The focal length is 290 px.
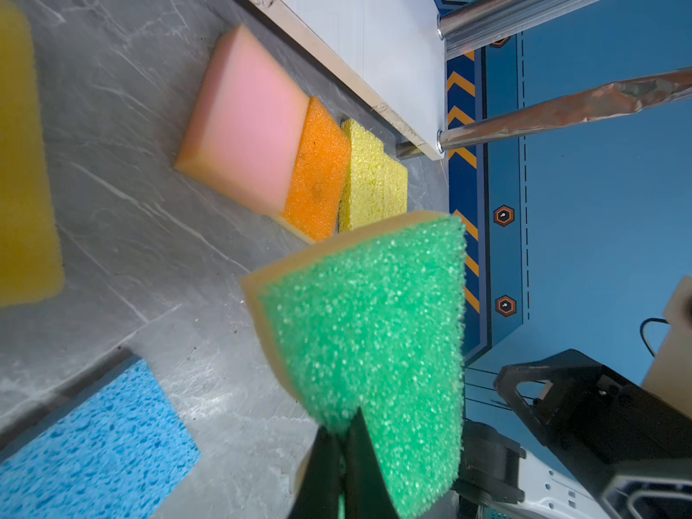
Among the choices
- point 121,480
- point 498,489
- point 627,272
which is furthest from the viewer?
point 627,272

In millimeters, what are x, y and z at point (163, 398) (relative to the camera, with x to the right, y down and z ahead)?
(-105, 75, 168)

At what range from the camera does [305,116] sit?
0.256 metres

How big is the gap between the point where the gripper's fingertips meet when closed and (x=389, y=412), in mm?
17

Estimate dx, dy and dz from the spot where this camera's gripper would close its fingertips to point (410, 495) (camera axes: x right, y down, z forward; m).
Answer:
(0.027, 0.037, 0.020)

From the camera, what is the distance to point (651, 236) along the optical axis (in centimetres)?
54.9

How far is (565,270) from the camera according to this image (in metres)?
0.623

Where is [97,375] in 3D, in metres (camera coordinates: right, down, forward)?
(-0.133, 0.058, 0.154)

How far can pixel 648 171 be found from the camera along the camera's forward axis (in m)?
0.548

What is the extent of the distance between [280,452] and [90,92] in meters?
0.276

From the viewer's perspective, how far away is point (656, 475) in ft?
0.413

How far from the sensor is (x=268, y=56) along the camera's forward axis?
0.207 metres

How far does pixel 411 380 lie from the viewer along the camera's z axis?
10.3cm

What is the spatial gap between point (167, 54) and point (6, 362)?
0.581ft

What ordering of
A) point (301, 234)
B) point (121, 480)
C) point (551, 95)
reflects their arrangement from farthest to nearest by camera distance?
point (551, 95) → point (301, 234) → point (121, 480)

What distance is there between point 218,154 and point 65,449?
158 millimetres

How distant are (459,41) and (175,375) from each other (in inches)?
33.91

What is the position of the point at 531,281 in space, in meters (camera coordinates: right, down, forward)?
(0.416, 0.046, 0.658)

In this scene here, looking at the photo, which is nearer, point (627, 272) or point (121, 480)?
point (121, 480)

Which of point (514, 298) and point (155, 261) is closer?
point (155, 261)

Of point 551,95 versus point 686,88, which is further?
point 551,95

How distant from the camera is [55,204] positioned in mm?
139

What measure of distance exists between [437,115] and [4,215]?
0.438 metres

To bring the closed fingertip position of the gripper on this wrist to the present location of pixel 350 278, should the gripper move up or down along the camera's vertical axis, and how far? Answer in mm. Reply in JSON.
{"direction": "up", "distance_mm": 45}

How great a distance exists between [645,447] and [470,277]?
57.5 cm

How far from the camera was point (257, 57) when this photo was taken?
20.0 centimetres

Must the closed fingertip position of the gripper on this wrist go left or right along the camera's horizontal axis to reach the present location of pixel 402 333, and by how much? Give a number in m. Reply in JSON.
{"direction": "right", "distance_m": 0.021}
